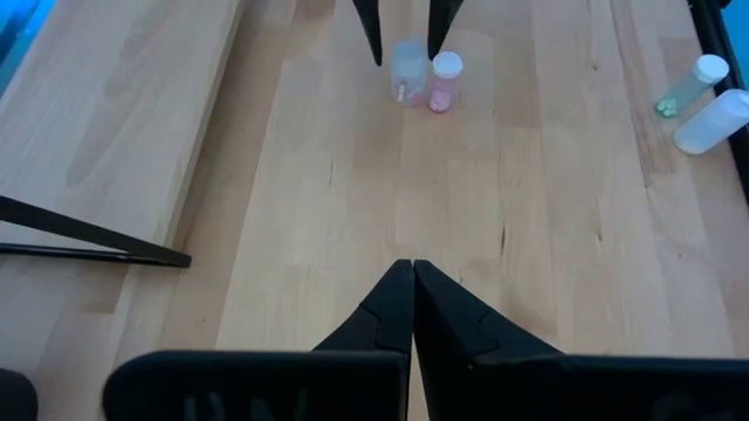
Report x, y, z in cm for the pink bottle, relative to the camera, with axes x forward, y left, z up.
Answer:
[34.1, -6.4, 13.6]
